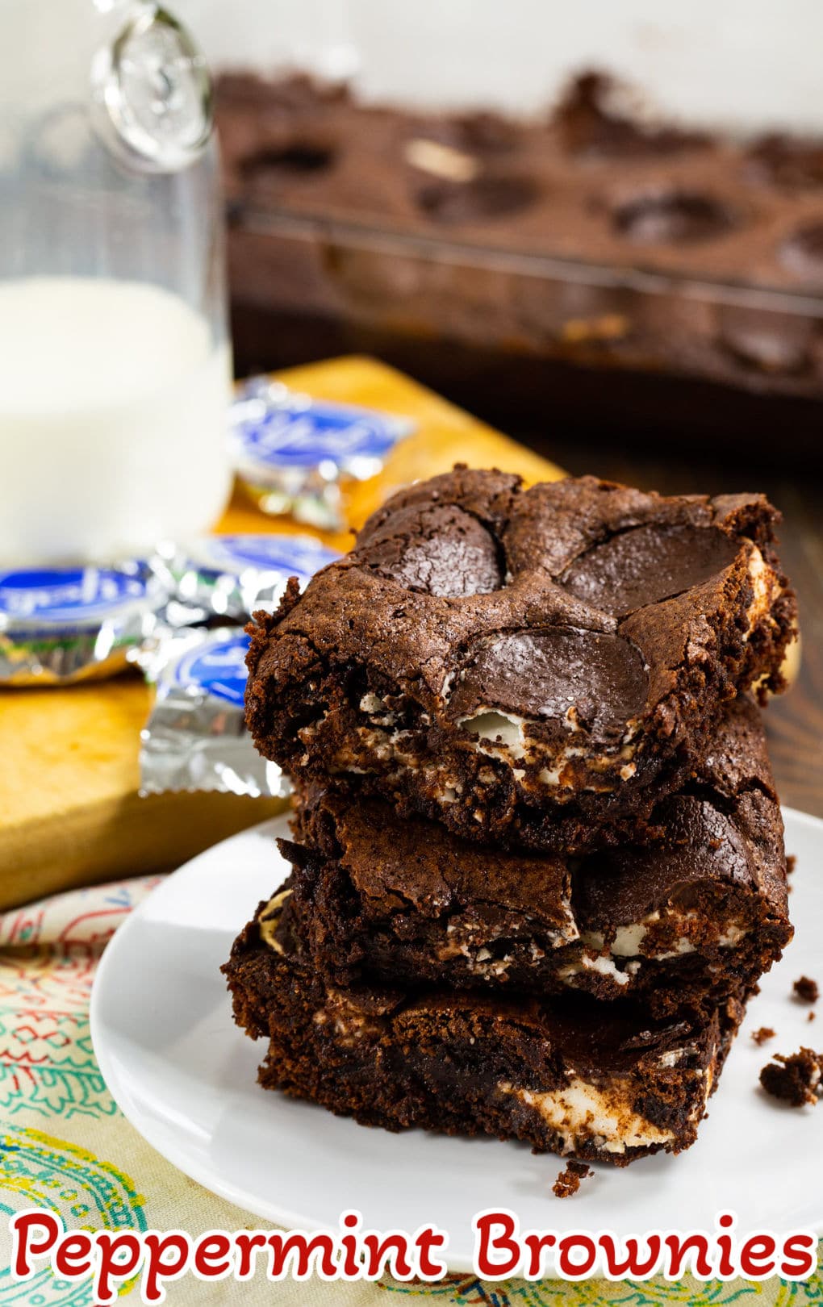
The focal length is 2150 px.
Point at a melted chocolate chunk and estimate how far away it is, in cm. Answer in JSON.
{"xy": [557, 678], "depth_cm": 27.6}
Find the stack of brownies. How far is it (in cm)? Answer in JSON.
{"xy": [521, 812], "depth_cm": 27.6}
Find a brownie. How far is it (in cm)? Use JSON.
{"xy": [524, 651], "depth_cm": 28.0}
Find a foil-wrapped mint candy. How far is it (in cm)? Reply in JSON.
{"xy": [234, 574], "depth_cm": 40.2}
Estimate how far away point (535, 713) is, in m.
0.27
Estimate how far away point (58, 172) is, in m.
0.42
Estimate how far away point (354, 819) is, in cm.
28.5
